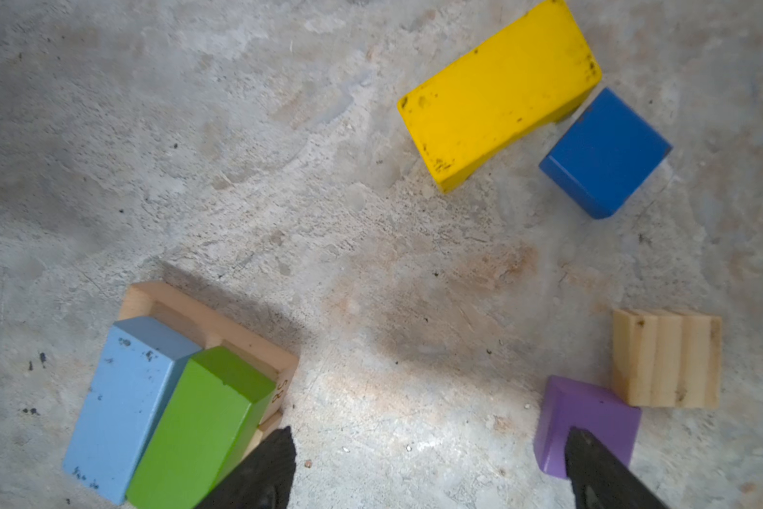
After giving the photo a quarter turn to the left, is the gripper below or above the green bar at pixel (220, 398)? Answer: above
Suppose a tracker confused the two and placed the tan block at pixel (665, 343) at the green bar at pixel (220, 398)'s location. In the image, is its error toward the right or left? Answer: left
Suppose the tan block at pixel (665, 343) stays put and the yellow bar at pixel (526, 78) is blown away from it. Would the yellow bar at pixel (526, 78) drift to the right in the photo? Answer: no
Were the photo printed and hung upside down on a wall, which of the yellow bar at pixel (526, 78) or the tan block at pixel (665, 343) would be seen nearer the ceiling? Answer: the tan block
